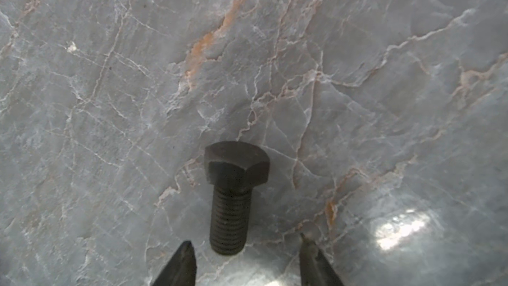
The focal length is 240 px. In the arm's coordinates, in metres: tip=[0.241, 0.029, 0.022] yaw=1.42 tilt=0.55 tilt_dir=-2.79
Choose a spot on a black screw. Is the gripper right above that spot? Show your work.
Black screw: at (236, 162)
Spot straight below the gripper: (247, 247)
Offset right in the picture ≈ 0.001 m
Offset up in the picture ≈ 0.035 m
Picture right, in the arm's axes = (cos(yaw), sin(yaw)) = (cos(1.42), sin(1.42)) = (0.150, 0.989)
Picture up, in the arm's axes = (-sin(yaw), cos(yaw)) = (-0.989, 0.150)
Move = offset right × picture right + offset up × picture up = 0.001 × (0.150, 0.989) + 0.035 × (-0.989, 0.150) = (-0.034, 0.006) m
Target = tip + move = (0.241, 0.029) + (-0.034, 0.006) = (0.207, 0.035) m
Length of the move = √((-0.034)² + 0.006²) = 0.035 m
Lined up (within 0.02 m)? 0.035 ≥ 0.02, so no
